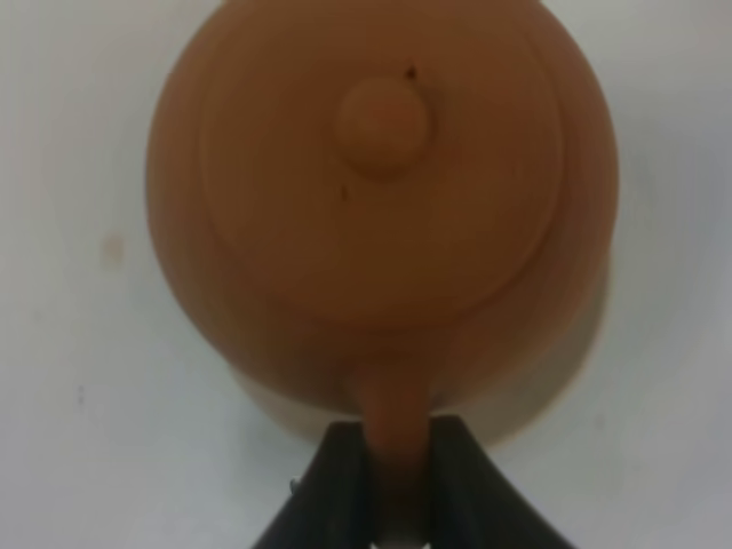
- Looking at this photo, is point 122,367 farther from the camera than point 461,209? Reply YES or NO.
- YES
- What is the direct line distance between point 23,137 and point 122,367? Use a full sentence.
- The vector from point 23,137 to point 122,367 has a length of 7.1 cm.
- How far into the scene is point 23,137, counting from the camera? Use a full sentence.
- The depth of point 23,137 is 19.4 cm.
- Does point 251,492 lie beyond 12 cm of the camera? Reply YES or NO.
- YES
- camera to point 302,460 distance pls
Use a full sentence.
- Relative to the camera, point 302,460 sits at a depth of 18.0 cm.
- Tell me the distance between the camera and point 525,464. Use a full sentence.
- Point 525,464 sits 17.8 cm from the camera.
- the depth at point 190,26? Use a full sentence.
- The distance from the camera to point 190,26 comes out to 19.7 cm.
